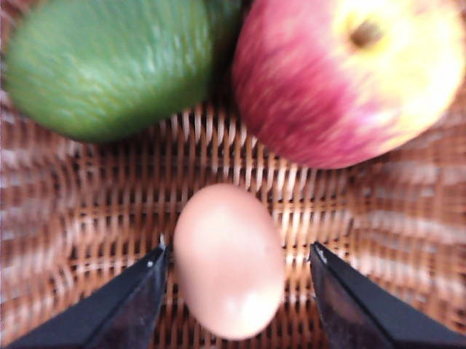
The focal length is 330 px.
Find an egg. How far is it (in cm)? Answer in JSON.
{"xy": [227, 246], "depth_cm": 11.8}
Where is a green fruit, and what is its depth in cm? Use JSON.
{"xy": [99, 69], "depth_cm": 9.6}
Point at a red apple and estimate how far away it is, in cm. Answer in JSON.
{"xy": [340, 80], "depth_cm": 8.6}
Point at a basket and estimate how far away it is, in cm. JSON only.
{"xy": [86, 207], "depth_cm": 14.7}
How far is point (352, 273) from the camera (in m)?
0.100
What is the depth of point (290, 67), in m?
0.088
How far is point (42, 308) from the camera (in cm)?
13.4
